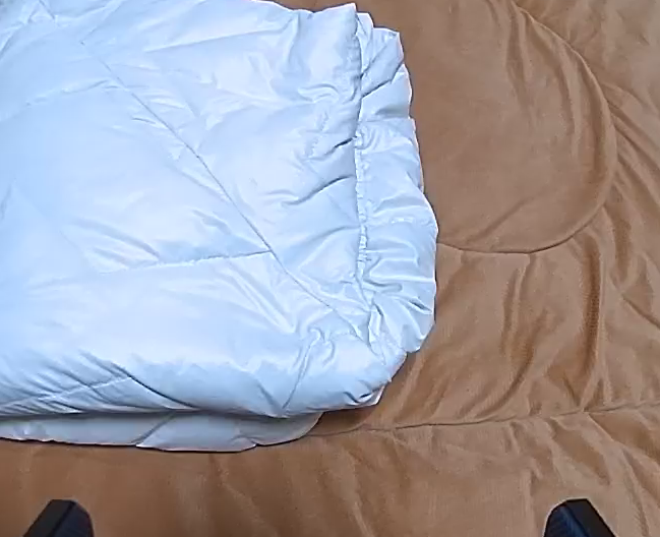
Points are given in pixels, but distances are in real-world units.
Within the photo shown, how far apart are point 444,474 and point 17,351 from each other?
0.27 meters

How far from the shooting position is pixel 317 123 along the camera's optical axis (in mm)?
373

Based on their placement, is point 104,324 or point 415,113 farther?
point 415,113

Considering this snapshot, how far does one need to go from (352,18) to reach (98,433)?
1.022ft

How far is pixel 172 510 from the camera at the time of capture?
35.3cm

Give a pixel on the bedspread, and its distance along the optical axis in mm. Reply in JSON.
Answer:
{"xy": [628, 175], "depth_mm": 530}

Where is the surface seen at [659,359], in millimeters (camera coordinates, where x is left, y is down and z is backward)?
(-264, 67, -450)

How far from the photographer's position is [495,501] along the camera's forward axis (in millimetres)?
370

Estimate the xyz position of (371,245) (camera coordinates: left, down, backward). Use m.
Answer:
(-0.025, -0.014, -0.375)

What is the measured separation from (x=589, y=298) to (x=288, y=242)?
0.853 ft

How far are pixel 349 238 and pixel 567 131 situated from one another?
0.964 ft

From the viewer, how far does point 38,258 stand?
12.53 inches

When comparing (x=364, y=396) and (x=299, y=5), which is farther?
(x=299, y=5)

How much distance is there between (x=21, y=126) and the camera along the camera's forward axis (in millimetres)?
360

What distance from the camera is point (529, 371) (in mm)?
435

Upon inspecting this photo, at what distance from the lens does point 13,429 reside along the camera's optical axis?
35.0 centimetres

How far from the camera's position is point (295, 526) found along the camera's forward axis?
35.6 centimetres
